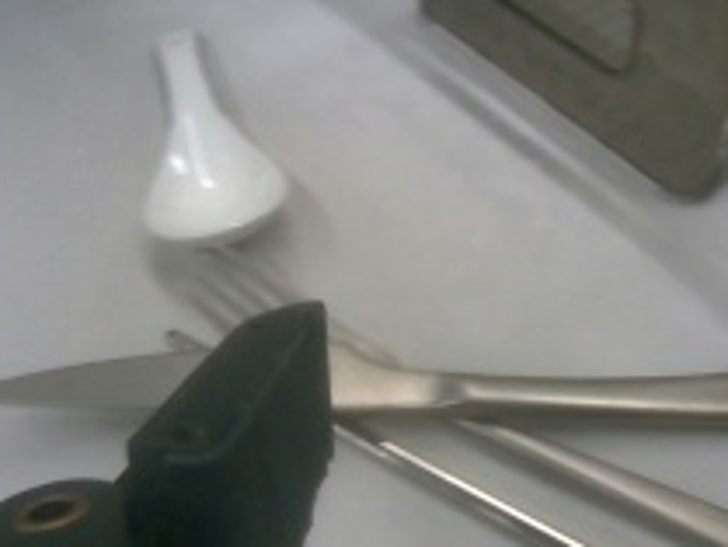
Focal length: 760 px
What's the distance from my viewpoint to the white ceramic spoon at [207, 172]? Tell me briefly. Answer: It's roughly 10.1 in from the lens.
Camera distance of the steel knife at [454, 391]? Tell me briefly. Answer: Approximately 7.5 in.
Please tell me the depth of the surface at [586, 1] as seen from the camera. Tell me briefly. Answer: Approximately 9.3 in.
